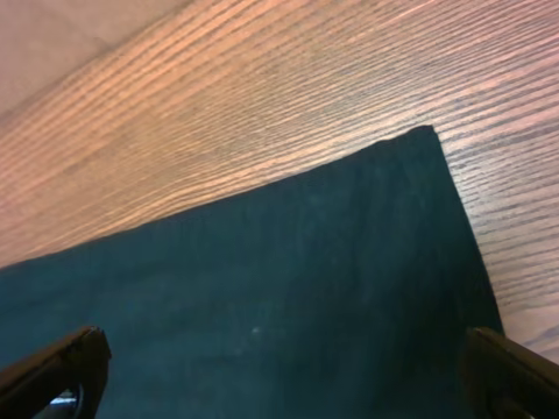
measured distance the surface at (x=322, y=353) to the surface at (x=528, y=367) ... 15 centimeters
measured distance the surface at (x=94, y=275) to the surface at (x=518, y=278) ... 26 centimeters
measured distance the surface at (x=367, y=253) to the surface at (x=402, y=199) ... 3 centimeters
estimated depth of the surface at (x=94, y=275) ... 27 centimeters
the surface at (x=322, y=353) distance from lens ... 21 centimeters
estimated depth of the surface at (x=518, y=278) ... 17 centimeters
